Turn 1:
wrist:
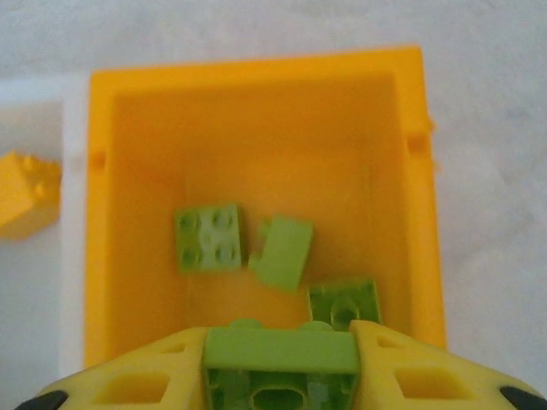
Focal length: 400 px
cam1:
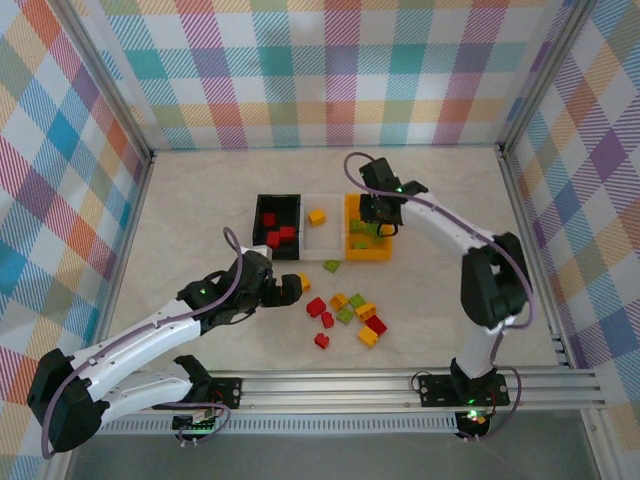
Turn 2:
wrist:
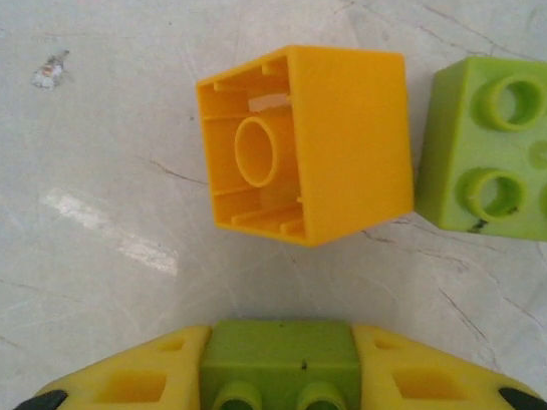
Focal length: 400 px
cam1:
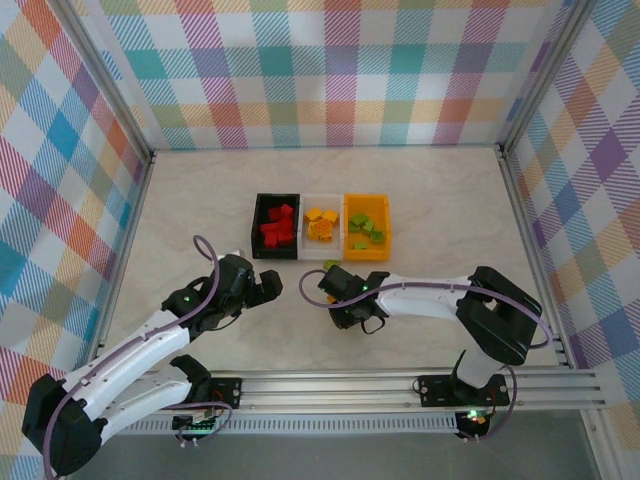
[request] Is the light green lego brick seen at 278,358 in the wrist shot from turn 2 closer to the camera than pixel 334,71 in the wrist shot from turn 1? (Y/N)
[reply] Y
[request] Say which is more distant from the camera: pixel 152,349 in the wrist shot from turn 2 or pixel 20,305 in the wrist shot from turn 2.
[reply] Pixel 20,305 in the wrist shot from turn 2
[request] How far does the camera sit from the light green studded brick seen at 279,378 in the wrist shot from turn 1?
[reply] 8.0 centimetres
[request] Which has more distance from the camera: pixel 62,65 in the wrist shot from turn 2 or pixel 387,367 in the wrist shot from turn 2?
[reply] Pixel 62,65 in the wrist shot from turn 2
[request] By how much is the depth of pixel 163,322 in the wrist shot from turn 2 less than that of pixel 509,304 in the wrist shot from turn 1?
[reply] 9.3 centimetres
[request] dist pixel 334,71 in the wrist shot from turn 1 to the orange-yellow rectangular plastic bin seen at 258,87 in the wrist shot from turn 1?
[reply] 2.7 centimetres
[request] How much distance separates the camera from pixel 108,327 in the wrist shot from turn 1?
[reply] 13.6 centimetres
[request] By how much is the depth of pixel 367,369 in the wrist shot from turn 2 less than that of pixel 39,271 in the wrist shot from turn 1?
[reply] 15.3 centimetres
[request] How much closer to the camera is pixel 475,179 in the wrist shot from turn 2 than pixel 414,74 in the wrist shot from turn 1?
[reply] 6.2 centimetres
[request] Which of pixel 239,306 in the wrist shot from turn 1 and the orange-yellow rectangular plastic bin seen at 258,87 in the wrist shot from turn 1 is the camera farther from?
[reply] Pixel 239,306 in the wrist shot from turn 1
